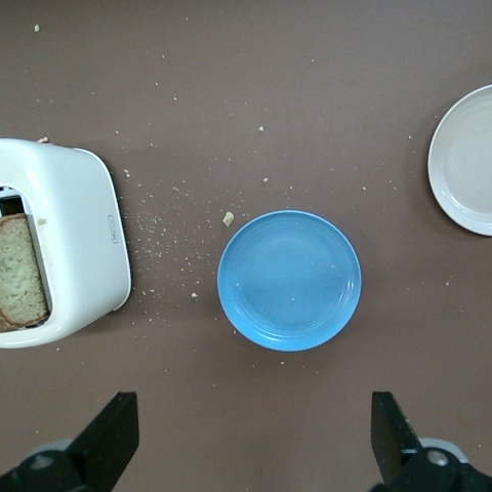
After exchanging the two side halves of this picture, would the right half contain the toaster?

yes

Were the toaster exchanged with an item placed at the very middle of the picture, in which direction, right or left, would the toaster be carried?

right

